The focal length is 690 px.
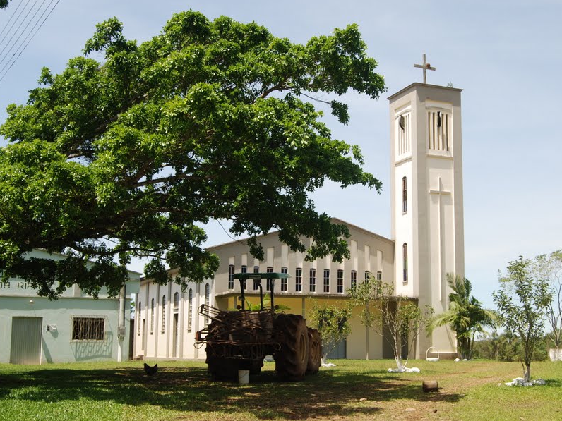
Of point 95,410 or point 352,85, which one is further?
point 352,85

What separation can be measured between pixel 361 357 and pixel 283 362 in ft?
84.4

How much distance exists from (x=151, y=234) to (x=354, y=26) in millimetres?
8572

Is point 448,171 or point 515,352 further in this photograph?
point 448,171

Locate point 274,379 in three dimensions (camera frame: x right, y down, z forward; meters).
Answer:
(-0.17, 4.81, 19.56)

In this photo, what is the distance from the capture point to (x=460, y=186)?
4494 cm

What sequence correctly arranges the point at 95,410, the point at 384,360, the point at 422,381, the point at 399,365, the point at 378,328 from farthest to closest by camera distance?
1. the point at 378,328
2. the point at 384,360
3. the point at 399,365
4. the point at 422,381
5. the point at 95,410

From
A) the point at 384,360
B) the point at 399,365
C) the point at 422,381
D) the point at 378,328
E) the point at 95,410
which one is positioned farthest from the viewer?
the point at 378,328

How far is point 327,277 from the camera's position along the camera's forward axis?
142 ft

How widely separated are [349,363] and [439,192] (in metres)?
16.9

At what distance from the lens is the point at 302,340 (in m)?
19.4

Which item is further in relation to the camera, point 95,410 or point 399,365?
point 399,365

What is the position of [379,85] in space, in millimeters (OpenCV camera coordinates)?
(2558, -3245, 17811)

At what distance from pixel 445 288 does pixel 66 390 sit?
3206 centimetres

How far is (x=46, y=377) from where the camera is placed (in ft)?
65.6

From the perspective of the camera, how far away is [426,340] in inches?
1712

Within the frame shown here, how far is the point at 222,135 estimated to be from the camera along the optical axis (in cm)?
1497

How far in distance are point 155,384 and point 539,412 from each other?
32.0 feet

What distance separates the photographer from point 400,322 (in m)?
27.2

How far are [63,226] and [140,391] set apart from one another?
4.24 metres

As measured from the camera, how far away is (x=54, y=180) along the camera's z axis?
1461 centimetres

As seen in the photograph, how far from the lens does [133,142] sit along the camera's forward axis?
1497 centimetres

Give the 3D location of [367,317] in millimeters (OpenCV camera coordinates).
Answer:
(3851, 4776, 30546)
